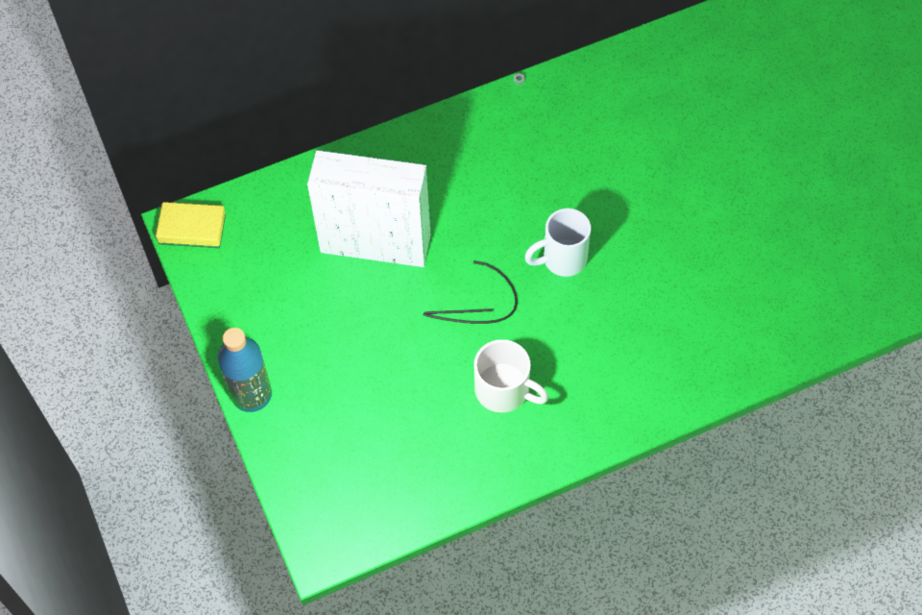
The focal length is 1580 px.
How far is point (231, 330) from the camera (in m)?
2.203
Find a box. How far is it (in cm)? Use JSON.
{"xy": [371, 208], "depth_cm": 232.5}
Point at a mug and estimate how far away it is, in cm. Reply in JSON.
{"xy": [564, 243], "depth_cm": 246.7}
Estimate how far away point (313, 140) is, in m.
3.169
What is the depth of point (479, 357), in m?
2.309
